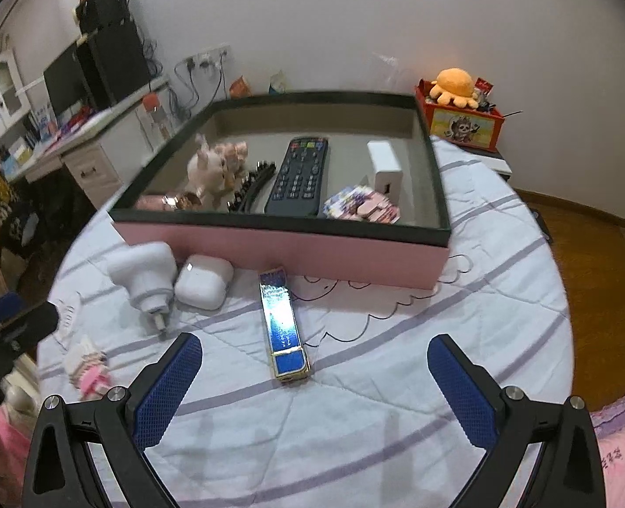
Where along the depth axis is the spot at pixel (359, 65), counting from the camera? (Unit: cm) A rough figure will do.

89

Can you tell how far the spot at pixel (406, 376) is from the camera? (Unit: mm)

147

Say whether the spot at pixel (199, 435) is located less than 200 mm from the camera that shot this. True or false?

True.

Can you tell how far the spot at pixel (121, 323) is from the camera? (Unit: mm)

186

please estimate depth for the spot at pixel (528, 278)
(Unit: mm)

173

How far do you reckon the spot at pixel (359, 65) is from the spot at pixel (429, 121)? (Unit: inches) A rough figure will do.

15

